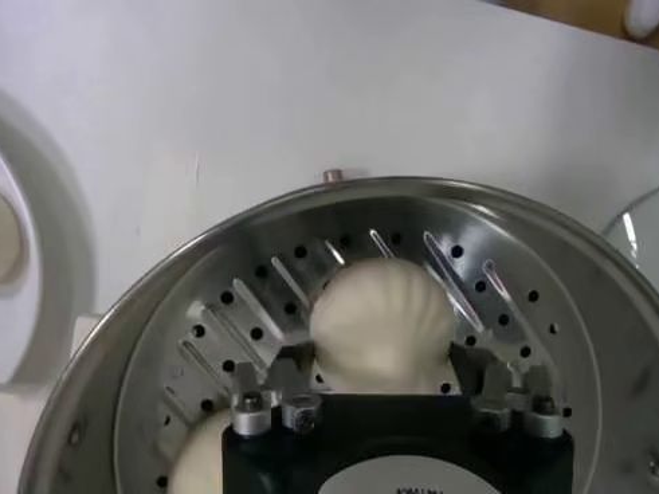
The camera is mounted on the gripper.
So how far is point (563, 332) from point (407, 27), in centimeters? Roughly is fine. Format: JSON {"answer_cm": 28}
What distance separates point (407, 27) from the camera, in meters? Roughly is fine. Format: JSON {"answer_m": 0.37}
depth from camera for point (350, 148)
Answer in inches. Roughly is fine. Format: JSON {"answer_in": 15}
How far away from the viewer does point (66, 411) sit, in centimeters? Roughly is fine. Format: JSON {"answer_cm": 17}
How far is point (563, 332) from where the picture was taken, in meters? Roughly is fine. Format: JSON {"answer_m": 0.25}
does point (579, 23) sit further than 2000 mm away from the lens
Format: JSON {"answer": false}
